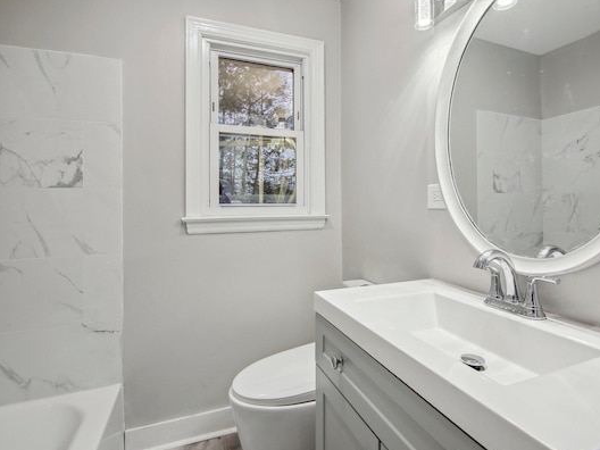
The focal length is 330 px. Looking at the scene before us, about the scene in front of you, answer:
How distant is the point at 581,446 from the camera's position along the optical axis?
0.35 m

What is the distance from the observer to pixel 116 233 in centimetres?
166

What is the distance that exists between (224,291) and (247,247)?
0.27m

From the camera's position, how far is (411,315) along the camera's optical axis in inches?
40.3

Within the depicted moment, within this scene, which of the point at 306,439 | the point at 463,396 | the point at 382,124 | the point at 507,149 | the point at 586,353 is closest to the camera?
the point at 463,396

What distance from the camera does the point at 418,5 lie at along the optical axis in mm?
1108

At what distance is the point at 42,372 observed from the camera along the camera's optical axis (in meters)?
1.60

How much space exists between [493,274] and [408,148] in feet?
2.25

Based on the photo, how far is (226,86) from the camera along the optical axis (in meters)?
1.89

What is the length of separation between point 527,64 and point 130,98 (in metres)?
1.69

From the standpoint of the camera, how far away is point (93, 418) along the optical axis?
4.78ft

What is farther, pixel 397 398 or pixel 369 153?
pixel 369 153

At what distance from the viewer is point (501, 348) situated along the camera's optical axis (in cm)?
81

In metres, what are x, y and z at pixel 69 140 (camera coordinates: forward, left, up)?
(1.60, 1.06, 0.40)

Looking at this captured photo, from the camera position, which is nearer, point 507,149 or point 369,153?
point 507,149

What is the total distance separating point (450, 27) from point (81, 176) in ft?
5.62

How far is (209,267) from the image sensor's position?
71.2 inches

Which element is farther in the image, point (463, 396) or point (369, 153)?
point (369, 153)

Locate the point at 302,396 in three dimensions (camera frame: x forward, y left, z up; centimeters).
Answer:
(127, -2, -66)

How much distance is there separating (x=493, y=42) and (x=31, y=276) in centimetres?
208

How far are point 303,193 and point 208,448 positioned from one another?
1.44 meters

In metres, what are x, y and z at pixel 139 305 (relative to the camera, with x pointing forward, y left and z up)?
(1.71, 0.80, -0.40)

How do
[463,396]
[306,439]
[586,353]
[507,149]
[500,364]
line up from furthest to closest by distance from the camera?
[306,439]
[507,149]
[500,364]
[586,353]
[463,396]
